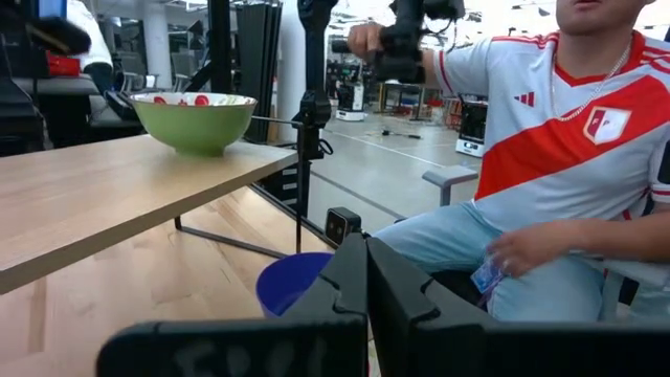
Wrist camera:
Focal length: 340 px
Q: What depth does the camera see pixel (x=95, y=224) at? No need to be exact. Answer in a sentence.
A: Pixel (x=95, y=224) sits 21 cm from the camera.
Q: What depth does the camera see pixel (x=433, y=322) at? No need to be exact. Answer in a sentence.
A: Pixel (x=433, y=322) sits 6 cm from the camera.
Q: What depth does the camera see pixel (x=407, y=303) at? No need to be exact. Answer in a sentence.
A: Pixel (x=407, y=303) sits 6 cm from the camera.
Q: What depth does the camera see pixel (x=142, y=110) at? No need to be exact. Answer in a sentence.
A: Pixel (x=142, y=110) sits 33 cm from the camera.
